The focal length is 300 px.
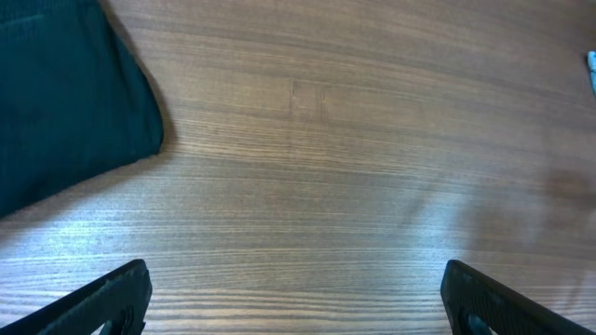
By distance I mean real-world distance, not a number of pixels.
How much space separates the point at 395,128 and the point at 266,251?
0.671ft

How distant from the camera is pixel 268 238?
27.9cm

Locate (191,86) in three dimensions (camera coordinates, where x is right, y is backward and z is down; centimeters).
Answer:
(-10.9, -30.4, -8.3)

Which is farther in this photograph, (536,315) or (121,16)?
(121,16)

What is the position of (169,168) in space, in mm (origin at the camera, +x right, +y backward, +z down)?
(-118, -275, 0)

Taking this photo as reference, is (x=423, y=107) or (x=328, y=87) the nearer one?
(x=328, y=87)

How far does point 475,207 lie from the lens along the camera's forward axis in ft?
1.16

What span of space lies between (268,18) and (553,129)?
428mm

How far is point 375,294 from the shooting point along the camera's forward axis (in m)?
0.29

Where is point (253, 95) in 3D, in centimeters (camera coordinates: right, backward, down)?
(-4.8, -32.0, -7.7)

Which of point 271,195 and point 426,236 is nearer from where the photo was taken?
point 271,195

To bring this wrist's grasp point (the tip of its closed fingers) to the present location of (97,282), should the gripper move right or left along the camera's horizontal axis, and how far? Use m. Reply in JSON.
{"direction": "left", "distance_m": 0.050}

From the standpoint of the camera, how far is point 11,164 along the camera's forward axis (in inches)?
7.87

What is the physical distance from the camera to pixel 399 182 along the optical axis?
1.100 feet

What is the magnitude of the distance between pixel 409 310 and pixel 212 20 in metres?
0.37

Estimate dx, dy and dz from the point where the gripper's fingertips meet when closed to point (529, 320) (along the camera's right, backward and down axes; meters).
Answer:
(0.048, 0.034, -0.003)

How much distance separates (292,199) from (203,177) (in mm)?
87

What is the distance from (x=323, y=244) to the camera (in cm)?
29.2

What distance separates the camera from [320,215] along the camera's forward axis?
0.30 m

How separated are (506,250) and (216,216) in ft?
1.07

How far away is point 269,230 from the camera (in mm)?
282

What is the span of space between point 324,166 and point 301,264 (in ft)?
0.33

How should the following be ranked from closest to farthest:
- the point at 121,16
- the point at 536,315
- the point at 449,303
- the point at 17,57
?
the point at 536,315 → the point at 449,303 → the point at 17,57 → the point at 121,16

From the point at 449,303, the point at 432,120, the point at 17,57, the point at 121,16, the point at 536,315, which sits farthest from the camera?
the point at 432,120

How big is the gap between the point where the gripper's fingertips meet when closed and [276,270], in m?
0.19

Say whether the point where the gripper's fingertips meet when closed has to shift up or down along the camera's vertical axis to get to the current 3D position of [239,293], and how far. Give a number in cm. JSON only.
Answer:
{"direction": "down", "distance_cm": 7.4}

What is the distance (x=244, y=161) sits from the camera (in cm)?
29.6
